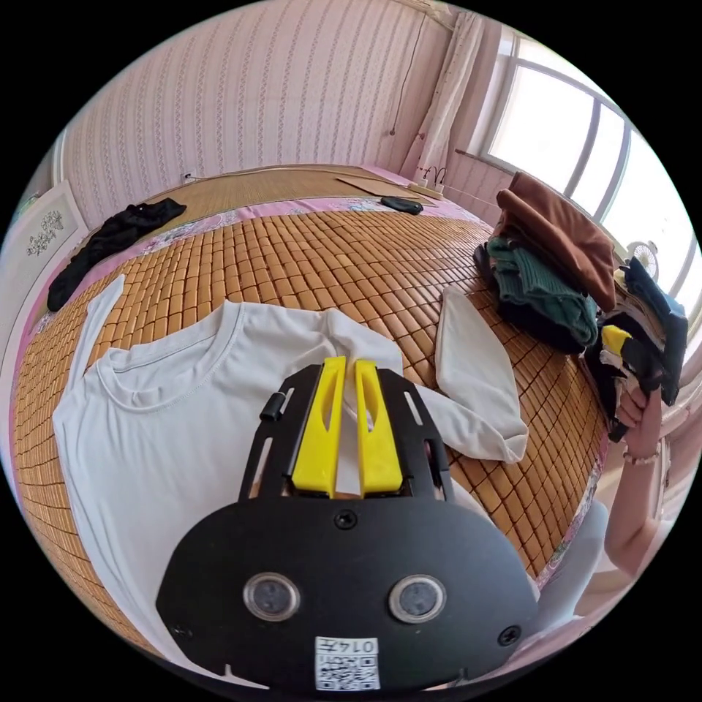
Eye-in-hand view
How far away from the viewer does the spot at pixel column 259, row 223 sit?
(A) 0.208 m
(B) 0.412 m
B
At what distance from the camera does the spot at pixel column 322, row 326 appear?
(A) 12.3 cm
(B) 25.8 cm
B
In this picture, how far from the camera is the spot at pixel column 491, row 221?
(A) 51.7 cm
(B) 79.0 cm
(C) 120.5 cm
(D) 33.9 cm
C
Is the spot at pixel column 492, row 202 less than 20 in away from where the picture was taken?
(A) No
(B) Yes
A
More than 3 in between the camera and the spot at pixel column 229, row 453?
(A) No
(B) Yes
B
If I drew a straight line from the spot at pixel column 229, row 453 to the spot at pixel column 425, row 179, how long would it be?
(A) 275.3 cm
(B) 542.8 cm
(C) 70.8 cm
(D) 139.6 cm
D
